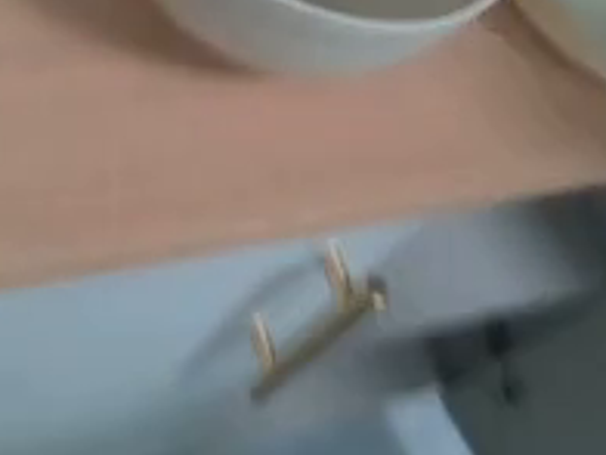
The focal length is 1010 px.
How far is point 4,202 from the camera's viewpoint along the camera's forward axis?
0.964ft

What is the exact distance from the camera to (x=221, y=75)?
1.131 feet

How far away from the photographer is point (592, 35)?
0.396 metres

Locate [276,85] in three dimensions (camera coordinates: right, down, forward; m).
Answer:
(-0.010, -0.050, 0.352)

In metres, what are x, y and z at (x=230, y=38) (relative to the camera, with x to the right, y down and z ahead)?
(-0.023, -0.058, 0.307)

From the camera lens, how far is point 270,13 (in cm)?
28.6

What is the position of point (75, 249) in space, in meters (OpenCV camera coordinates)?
(-0.068, 0.007, 0.298)

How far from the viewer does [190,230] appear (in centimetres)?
31.6

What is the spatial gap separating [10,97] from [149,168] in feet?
0.163

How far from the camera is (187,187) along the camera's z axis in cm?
32.2

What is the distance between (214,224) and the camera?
0.321 m

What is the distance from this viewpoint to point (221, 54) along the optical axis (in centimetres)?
34.9

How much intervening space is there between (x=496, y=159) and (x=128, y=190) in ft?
0.465

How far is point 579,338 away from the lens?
95.2 cm
